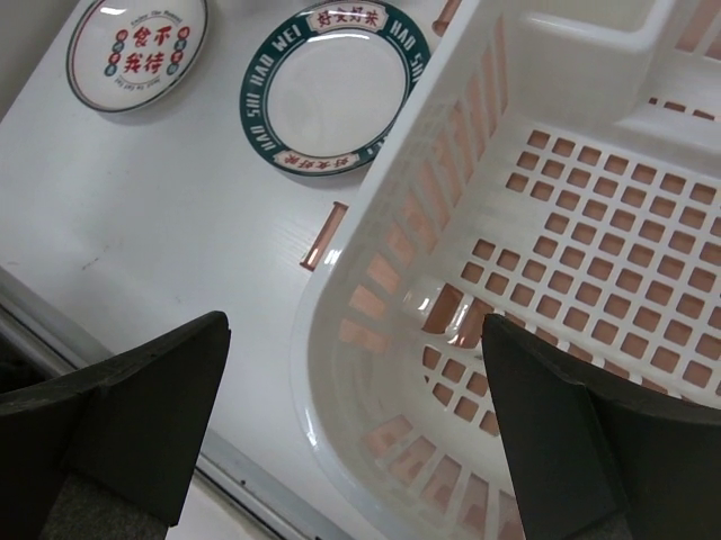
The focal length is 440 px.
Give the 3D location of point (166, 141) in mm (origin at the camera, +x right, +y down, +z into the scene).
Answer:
(-232, -143, 498)

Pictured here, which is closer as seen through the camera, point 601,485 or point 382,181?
point 601,485

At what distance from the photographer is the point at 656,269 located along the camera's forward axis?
1.086 feet

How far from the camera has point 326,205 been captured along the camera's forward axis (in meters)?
0.427

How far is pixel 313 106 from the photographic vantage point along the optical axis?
0.457 meters

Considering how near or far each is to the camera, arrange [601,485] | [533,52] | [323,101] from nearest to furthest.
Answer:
[601,485] → [533,52] → [323,101]

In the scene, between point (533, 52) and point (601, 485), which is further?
point (533, 52)

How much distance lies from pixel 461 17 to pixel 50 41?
0.621m

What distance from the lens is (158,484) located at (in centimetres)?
10.2

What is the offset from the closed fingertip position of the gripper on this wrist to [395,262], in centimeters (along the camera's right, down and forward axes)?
(2.3, -2.2, 14.7)

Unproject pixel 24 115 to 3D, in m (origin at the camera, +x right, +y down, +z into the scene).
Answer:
(-0.451, -0.198, 0.569)

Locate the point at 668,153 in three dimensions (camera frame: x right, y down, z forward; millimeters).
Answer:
(233, -89, 341)

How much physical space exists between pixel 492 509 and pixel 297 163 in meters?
0.331

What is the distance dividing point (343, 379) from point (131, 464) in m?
0.169

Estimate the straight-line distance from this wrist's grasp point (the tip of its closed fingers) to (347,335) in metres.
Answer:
0.120

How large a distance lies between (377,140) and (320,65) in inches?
4.79

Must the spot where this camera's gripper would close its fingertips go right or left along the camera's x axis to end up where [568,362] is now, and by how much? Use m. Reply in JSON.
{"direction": "right", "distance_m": 0.050}

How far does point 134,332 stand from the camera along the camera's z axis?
1.481ft

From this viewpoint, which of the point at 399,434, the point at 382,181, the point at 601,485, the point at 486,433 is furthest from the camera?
the point at 486,433

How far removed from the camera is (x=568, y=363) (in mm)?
97

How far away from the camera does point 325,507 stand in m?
0.365

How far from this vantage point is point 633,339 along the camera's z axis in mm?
325

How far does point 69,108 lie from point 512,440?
65.0 cm

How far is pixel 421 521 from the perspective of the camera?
204 mm

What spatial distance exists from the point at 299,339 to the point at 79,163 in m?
0.460

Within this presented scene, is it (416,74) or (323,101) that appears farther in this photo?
(323,101)

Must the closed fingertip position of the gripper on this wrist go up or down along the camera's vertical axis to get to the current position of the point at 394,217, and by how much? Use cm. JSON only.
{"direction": "up", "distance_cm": 4.9}
